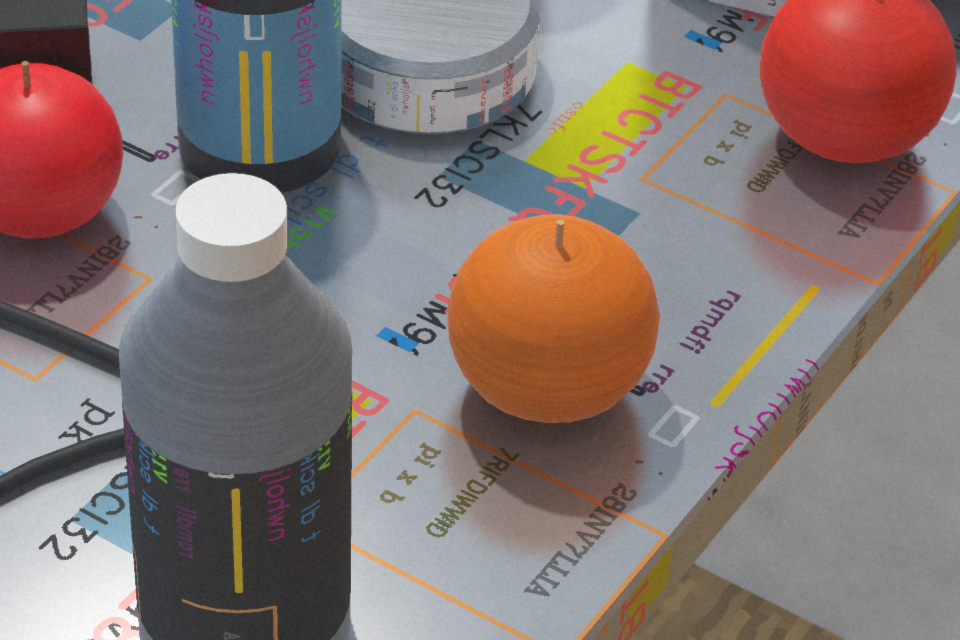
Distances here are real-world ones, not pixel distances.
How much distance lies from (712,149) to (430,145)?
10.7cm

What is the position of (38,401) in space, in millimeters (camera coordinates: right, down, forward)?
(-149, 28, 931)

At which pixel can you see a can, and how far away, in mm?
(436,62), 1019 mm

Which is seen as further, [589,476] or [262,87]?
[262,87]

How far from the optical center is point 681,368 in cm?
95.4

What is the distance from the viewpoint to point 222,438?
0.759 meters

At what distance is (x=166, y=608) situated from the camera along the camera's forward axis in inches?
32.22

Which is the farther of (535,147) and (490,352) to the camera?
(535,147)

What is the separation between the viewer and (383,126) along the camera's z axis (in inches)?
40.88

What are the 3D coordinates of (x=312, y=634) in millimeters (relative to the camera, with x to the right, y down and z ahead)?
(-50, 95, 828)

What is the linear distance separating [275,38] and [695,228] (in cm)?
17.0

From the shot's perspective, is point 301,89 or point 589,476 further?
point 301,89

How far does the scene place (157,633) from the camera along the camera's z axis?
0.831 metres

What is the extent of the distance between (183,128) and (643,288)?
0.670 feet

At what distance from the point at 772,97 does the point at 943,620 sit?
3.031 ft

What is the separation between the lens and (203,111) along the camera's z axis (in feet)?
3.262

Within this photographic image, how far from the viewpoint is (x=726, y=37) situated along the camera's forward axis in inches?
43.09

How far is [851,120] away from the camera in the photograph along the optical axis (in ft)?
3.281
